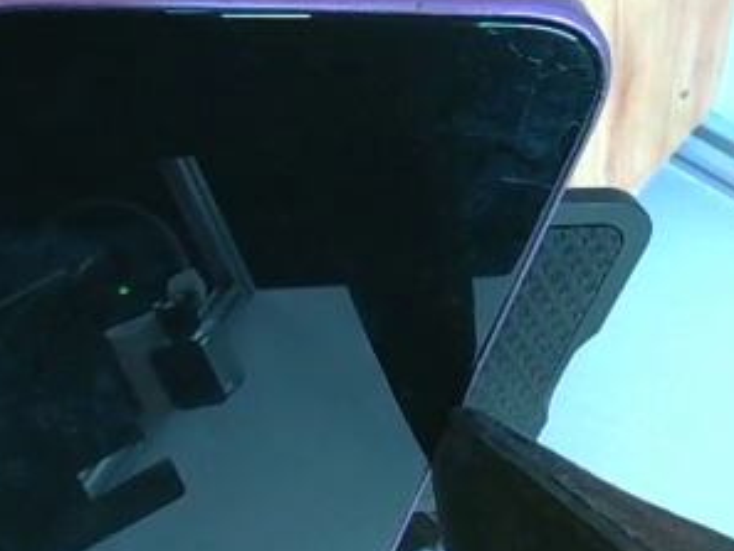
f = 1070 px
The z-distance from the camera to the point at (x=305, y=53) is 10.0 centimeters.
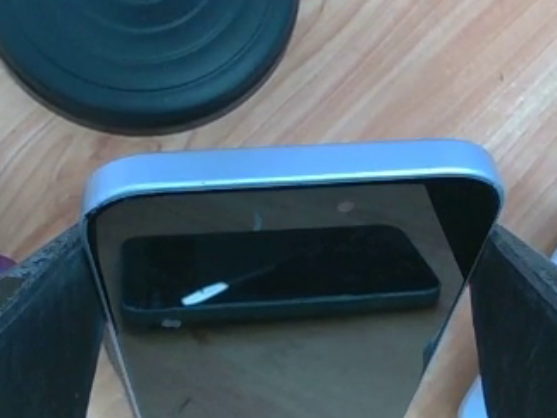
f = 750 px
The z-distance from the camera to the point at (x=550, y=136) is 27.8 centimeters.
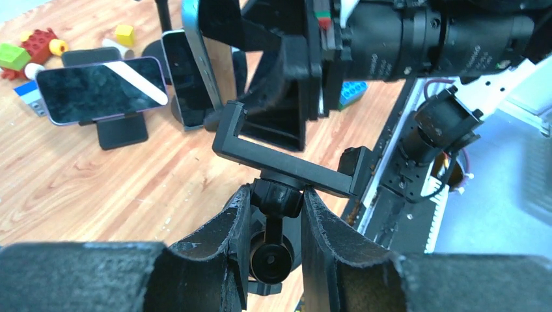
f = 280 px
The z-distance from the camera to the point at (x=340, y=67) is 15.4 centimeters.
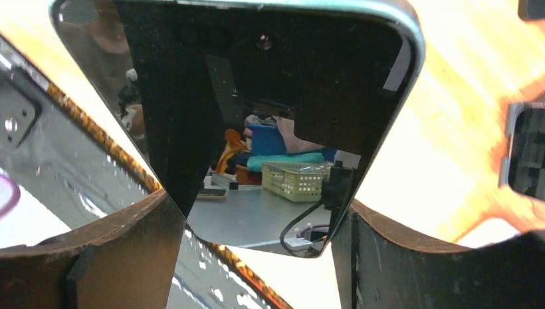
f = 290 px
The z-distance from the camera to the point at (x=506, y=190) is 25.0 centimeters.
